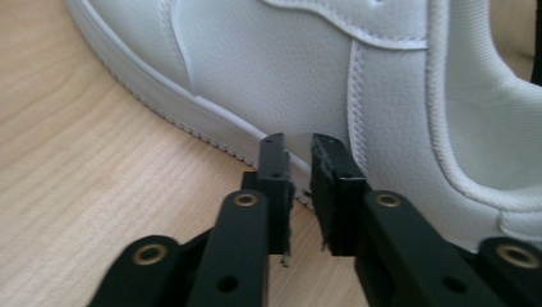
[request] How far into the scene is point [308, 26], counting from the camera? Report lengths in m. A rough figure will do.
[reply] 0.09 m
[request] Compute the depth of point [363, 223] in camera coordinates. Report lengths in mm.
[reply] 72 mm
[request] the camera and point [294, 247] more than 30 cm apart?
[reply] no
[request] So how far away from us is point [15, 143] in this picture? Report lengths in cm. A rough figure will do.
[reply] 12 cm
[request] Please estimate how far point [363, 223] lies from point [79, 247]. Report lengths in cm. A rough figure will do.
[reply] 11 cm
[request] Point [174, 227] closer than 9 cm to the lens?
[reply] no
